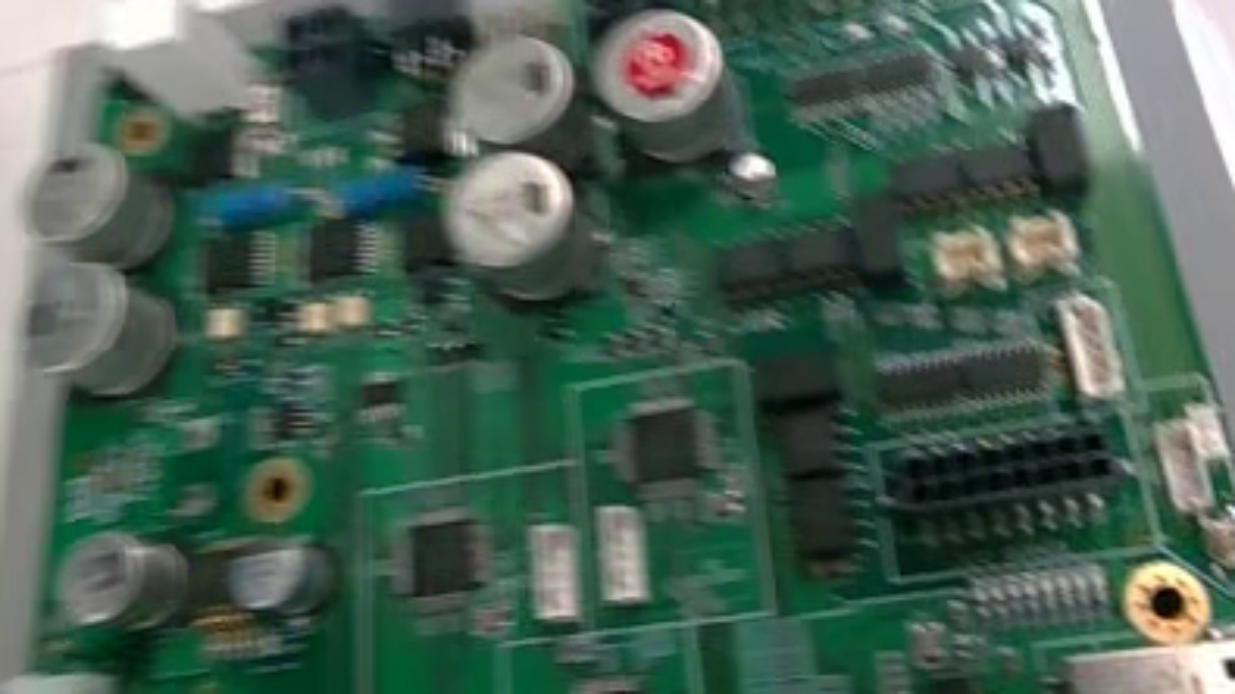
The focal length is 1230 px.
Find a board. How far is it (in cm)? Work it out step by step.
Location: (623, 586)
Edges: (50, 531), (1204, 365)
Apparent size = sqrt((1204 - 50)^2 + (531 - 365)^2) = 1166 px
Real size: about 16.9 cm
Distance from the camera = focal length * real size / apparent size = 1230 * 16.9 / 1166 = 17.8 cm
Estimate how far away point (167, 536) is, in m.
0.18
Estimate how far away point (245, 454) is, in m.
0.19
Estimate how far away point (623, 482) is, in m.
0.17
